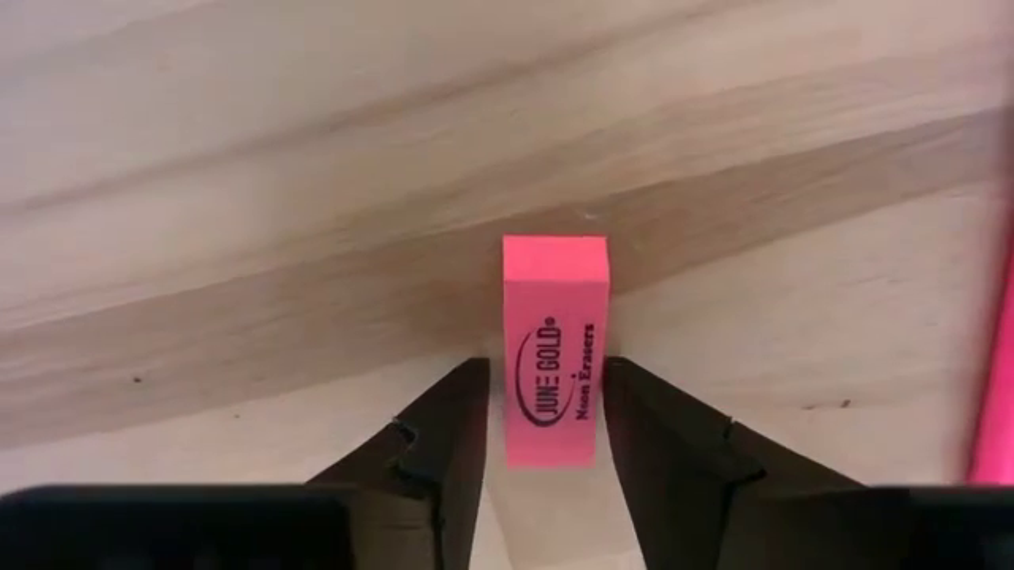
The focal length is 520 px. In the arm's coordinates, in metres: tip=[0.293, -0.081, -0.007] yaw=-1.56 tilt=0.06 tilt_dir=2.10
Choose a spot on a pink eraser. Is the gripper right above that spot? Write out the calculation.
Pink eraser: at (553, 352)
Where the gripper would land: (552, 375)
Gap right in the picture ≈ -0.001 m
Gap up in the picture ≈ 0.009 m
Picture right, in the arm's axes = (cos(yaw), sin(yaw)) = (cos(-1.56), sin(-1.56)) = (0.011, -1.000)
Picture up, in the arm's axes = (-sin(yaw), cos(yaw)) = (1.000, 0.011)
Move = gap right · picture right + gap up · picture up = -0.001 · (0.011, -1.000) + 0.009 · (1.000, 0.011) = (0.009, 0.001) m
New position = tip + move = (0.293, -0.081) + (0.009, 0.001) = (0.302, -0.080) m
Distance to move = √(0.009² + 0.001²) = 0.009 m
Lined up (within 0.02 m)? 0.009 < 0.02, so yes
